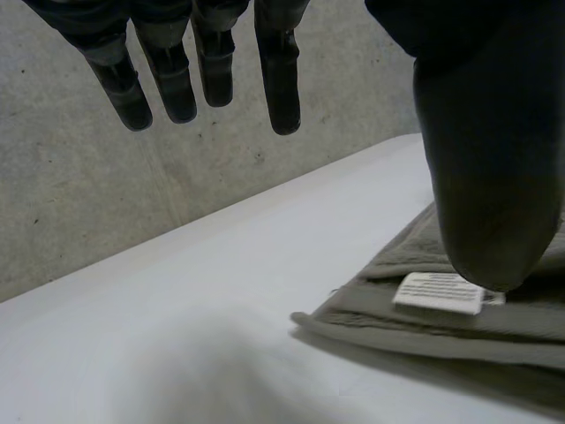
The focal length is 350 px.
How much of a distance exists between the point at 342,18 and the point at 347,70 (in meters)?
0.122

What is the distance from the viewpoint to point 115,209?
24.01 inches

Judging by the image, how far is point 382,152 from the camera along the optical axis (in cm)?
81.6

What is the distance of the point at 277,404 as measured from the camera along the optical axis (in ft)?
0.621

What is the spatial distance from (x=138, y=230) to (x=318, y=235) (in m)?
0.379

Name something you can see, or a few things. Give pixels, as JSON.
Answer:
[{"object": "label", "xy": [439, 292]}]

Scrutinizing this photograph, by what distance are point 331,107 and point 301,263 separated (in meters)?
0.603

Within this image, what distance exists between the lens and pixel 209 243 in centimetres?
51.1

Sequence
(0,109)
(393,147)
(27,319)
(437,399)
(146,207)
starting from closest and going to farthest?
(437,399) → (27,319) → (0,109) → (146,207) → (393,147)

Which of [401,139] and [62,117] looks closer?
[62,117]

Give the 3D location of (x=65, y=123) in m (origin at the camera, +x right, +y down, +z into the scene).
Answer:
(-0.354, -0.149, 0.558)

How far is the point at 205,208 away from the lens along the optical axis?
0.701m

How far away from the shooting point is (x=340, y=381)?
19.3cm

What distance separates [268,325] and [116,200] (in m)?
0.461

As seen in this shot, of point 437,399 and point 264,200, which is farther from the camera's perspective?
point 264,200

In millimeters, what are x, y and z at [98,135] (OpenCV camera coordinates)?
(-315, -135, 586)

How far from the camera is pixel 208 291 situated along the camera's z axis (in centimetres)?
35.2

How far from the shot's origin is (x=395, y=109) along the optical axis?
3.211 ft
